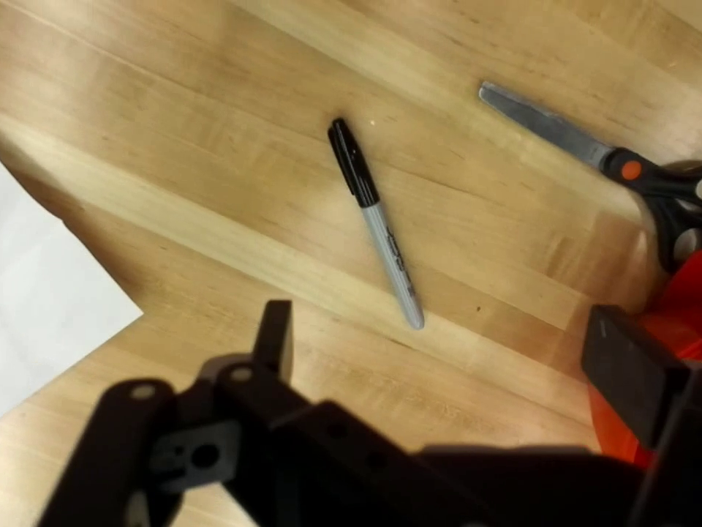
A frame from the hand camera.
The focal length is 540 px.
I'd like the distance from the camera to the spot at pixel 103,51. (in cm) 27.9 cm
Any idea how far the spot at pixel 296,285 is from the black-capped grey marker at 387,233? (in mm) 66 mm
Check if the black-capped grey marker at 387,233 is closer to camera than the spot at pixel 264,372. No
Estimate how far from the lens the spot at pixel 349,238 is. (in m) 0.323 m
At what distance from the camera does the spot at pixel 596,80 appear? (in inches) 11.9 in
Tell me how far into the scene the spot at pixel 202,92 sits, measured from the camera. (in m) 0.290 m
